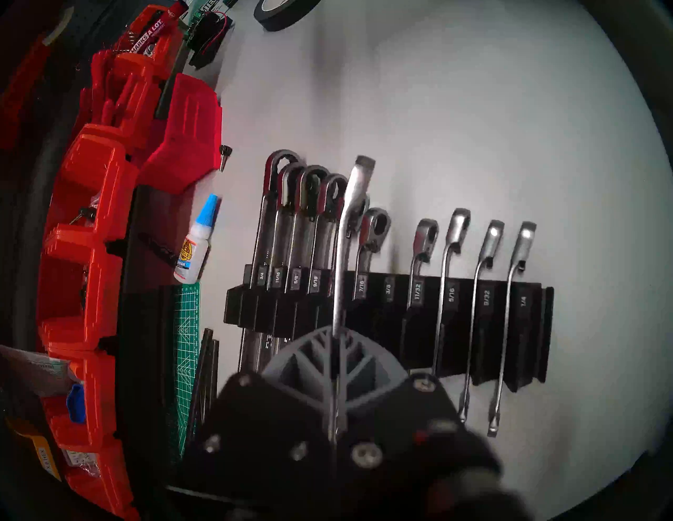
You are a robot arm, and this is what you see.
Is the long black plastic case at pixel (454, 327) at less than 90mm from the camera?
no
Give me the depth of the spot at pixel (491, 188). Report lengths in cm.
around 16cm
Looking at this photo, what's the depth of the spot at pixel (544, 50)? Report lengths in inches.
around 6in
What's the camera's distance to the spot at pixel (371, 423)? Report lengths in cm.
around 6cm
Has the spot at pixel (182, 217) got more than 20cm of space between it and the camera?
yes
